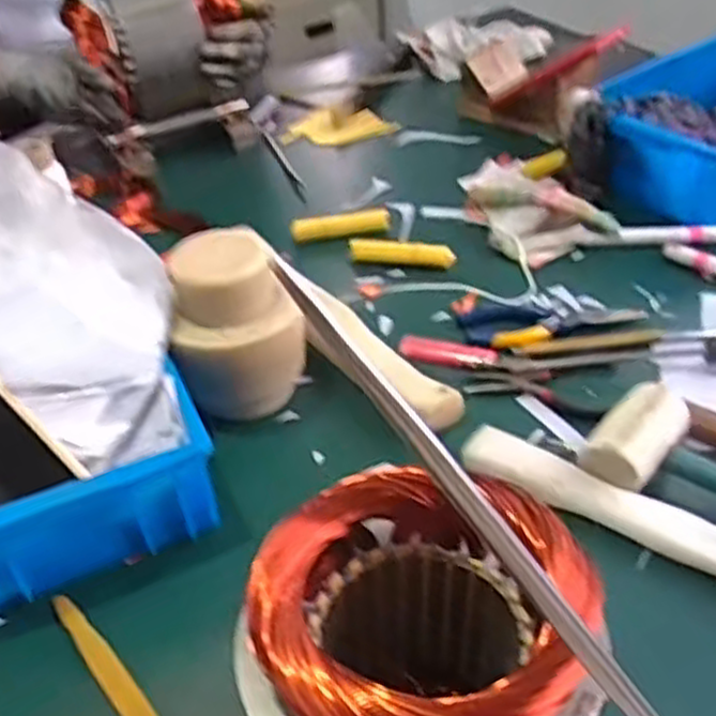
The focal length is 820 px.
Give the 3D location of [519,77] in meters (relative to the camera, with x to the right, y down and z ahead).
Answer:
(0.198, -0.333, 1.077)

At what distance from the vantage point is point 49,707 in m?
0.46

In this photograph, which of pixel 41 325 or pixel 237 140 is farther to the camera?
pixel 237 140

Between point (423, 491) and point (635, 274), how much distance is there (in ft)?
1.70

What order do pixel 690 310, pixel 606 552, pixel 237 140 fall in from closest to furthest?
pixel 606 552, pixel 690 310, pixel 237 140

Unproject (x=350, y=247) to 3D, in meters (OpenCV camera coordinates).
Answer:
(-0.007, -0.104, 0.852)

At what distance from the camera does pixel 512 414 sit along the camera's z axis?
64.2 cm

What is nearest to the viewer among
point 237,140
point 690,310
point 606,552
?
point 606,552

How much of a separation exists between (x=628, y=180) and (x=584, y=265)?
5.05 inches

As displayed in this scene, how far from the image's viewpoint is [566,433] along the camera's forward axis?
624 mm

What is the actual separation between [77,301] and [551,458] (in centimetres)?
34.5

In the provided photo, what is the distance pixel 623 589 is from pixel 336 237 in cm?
48.0

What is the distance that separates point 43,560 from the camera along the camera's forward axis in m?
0.52

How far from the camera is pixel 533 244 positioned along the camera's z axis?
82.9 centimetres

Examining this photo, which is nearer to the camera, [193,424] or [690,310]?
[193,424]

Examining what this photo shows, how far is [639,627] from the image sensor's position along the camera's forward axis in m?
0.52

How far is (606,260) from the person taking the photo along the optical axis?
81.1 cm

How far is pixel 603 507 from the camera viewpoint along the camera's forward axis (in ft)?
1.77

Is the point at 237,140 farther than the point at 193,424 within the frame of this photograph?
Yes

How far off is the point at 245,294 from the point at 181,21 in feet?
1.72

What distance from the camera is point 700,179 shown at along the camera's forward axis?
82.3 centimetres

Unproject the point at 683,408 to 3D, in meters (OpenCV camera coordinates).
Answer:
(0.228, 0.039, 0.577)
